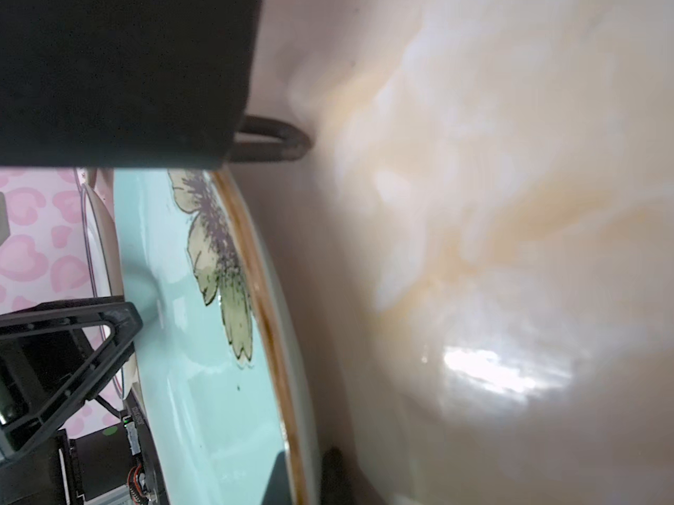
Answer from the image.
The image puts the spot at pixel <211, 440> at a depth of 164 mm.
In camera coordinates, the spot at pixel <390, 457> has a depth of 80 mm.
The spot at pixel <314, 470> lies at roughly 75 mm from the camera.
The distance from the camera to the spot at pixel <34, 446> is 156 mm.
Of the spot at pixel <182, 350> and the spot at pixel <517, 181>, the camera is farther from the spot at pixel <182, 350>.
The image puts the spot at pixel <151, 313> at a depth of 203 mm.
The actual distance between the spot at pixel <314, 470> and the spot at pixel <151, 313> is close to 168 mm.
